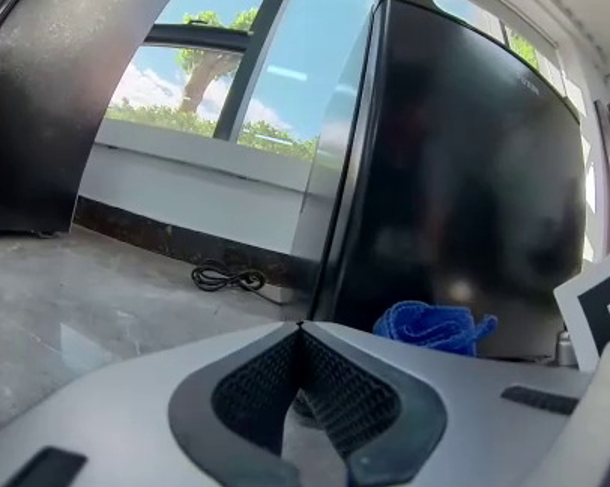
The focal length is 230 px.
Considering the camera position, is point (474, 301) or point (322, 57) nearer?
point (474, 301)

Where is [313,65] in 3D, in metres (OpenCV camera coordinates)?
(0.048, -0.900, 0.944)

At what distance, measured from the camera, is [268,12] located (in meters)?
0.830

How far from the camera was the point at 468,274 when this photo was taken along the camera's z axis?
191mm

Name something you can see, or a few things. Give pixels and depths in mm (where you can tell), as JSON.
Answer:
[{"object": "tree", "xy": [191, 72], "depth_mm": 898}, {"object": "window", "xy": [217, 56]}]

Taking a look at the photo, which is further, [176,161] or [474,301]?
[176,161]

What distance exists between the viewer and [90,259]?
1.332 feet

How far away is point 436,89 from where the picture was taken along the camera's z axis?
0.172 m

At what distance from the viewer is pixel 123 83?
0.860m

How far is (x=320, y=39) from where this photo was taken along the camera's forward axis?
0.934 meters

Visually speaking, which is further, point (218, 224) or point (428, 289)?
point (218, 224)

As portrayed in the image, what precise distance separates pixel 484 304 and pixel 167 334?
0.384 meters

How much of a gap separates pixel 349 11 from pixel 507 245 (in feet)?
5.139

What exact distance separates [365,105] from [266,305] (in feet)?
1.446

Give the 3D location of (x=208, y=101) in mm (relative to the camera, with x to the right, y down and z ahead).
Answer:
(-477, -687, 924)

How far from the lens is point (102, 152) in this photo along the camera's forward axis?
0.593 metres

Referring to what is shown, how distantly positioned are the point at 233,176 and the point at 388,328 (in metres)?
0.635

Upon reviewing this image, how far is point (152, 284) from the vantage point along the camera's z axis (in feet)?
1.381
